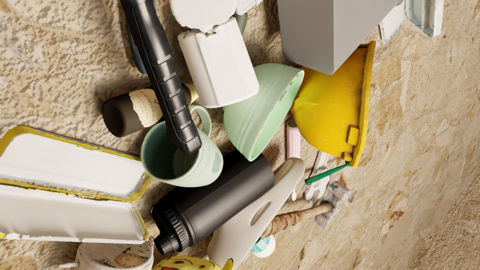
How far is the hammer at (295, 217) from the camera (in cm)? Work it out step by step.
Edges: (261, 237), (345, 187)
Physical span parallel to the image plane: about 20.8 cm
Span in pixels = sqrt((345 - 261)^2 + (237 - 187)^2) = 98 px
Focal length: about 430 px
Depth = focal length * physical span / span in pixels = 430 * 20.8 / 98 = 91.3 cm
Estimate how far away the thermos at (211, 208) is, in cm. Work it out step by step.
Edges: (154, 242), (270, 165)
Physical span parallel to the image plane: about 21.2 cm
Span in pixels = sqrt((270 - 154)^2 + (242 - 165)^2) = 139 px
Depth = focal length * physical span / span in pixels = 430 * 21.2 / 139 = 65.6 cm
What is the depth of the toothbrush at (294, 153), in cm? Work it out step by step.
Edges: (293, 118), (293, 200)
Physical span parallel to the image plane: about 16.4 cm
Span in pixels = 200 - 118 = 82 px
Depth = focal length * physical span / span in pixels = 430 * 16.4 / 82 = 86.0 cm
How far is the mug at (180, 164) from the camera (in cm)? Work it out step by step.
Edges: (140, 155), (222, 155)
Physical span parallel to the image plane: about 11.1 cm
Span in pixels = 222 - 140 = 82 px
Depth = focal length * physical span / span in pixels = 430 * 11.1 / 82 = 58.2 cm
